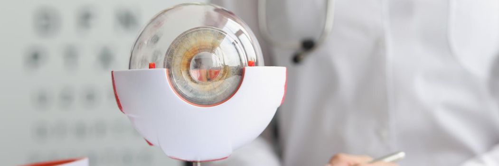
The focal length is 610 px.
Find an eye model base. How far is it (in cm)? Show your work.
Location: (194, 120)
Opposite edges: (121, 109), (274, 113)
Apparent size = sqrt((274 - 121)**2 + (113 - 109)**2) = 153 px
Physical size ~ 13.3 cm
Depth = focal length * physical size / apparent size = 610 * 13.3 / 153 = 53.0 cm
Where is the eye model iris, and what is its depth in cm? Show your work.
Location: (205, 66)
Opposite edges: (184, 32), (226, 99)
Apparent size = sqrt((226 - 184)**2 + (99 - 32)**2) = 79 px
Physical size ~ 6.8 cm
Depth = focal length * physical size / apparent size = 610 * 6.8 / 79 = 52.5 cm
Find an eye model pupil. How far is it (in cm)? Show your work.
Location: (204, 67)
Opposite edges: (191, 76), (217, 59)
Apparent size = sqrt((217 - 191)**2 + (76 - 59)**2) = 31 px
Physical size ~ 2.8 cm
Depth = focal length * physical size / apparent size = 610 * 2.8 / 31 = 55.1 cm
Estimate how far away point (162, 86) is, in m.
0.52
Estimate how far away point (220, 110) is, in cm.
52.5
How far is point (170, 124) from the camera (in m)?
0.53
